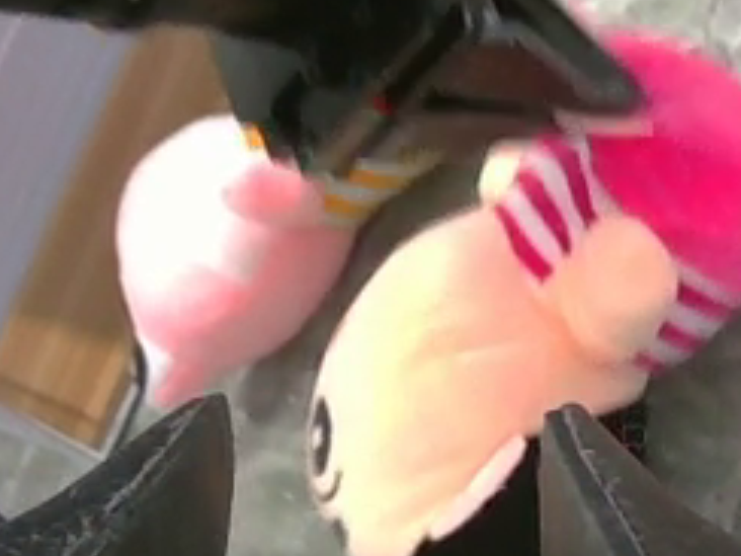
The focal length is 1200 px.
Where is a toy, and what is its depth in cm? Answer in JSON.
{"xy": [611, 244], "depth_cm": 29.8}
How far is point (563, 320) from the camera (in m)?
0.307
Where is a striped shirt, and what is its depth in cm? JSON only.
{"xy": [557, 199], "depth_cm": 31.1}
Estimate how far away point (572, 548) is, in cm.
11.4
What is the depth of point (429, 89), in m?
0.263
